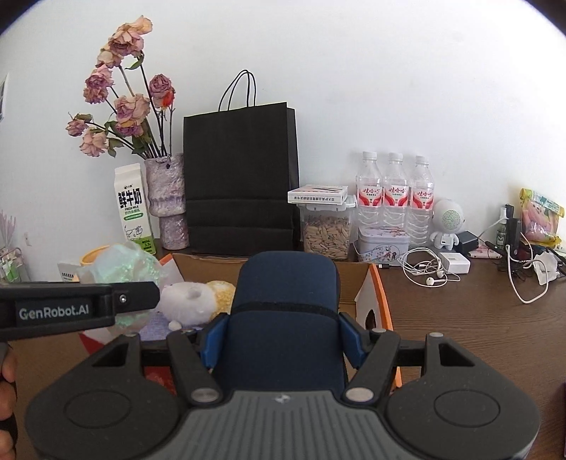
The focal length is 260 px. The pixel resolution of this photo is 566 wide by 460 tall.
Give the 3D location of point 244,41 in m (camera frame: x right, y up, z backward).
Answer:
(-0.101, 0.545, -0.500)

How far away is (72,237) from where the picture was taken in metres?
0.876

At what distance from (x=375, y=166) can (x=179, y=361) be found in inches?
22.78

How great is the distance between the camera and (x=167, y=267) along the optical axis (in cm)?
40.2

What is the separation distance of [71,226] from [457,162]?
138.7 cm

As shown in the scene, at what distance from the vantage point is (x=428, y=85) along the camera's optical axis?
1.504 feet

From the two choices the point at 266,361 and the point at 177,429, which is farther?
the point at 266,361

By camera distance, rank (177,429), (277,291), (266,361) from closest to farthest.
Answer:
(177,429) < (266,361) < (277,291)

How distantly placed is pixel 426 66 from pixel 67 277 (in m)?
1.628

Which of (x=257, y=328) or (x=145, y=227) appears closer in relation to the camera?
(x=257, y=328)

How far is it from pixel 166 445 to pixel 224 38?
777 millimetres

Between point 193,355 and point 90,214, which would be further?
point 90,214

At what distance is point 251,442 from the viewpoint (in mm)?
41

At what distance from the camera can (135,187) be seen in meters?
0.544

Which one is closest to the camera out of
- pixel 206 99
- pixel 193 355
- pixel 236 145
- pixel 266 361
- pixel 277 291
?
pixel 193 355

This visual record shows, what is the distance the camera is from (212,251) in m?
0.612

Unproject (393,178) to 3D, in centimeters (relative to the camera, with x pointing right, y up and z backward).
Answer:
(24.5, 17.2, -53.7)

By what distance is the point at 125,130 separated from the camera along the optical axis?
448 mm

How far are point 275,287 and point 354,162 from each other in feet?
1.727

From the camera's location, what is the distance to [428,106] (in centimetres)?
48.1

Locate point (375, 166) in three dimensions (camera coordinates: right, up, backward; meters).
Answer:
(0.206, 0.201, -0.544)

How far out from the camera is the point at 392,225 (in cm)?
55.9

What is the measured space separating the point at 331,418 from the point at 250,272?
4.22 inches
